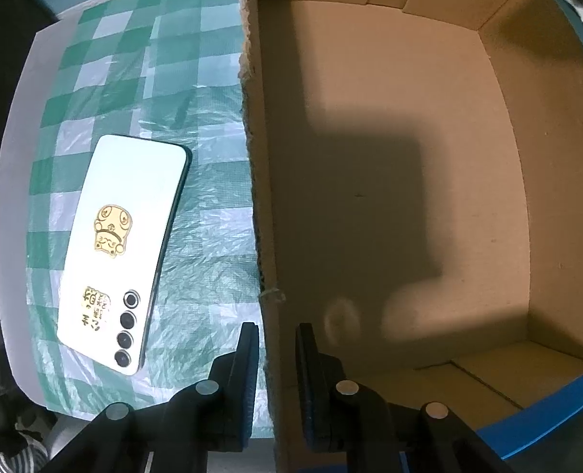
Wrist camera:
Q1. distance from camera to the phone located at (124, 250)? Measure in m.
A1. About 0.168 m

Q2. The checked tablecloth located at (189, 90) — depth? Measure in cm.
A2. About 18.0 cm

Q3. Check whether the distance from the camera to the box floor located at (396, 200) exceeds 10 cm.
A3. Yep

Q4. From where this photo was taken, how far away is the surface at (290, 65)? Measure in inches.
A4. About 7.2 in

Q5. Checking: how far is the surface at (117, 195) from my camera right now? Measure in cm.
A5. About 16.9 cm

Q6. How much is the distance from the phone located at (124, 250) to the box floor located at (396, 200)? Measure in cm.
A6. About 18.0 cm

